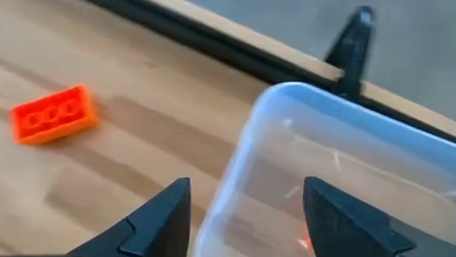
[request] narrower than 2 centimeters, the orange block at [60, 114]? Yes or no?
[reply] no
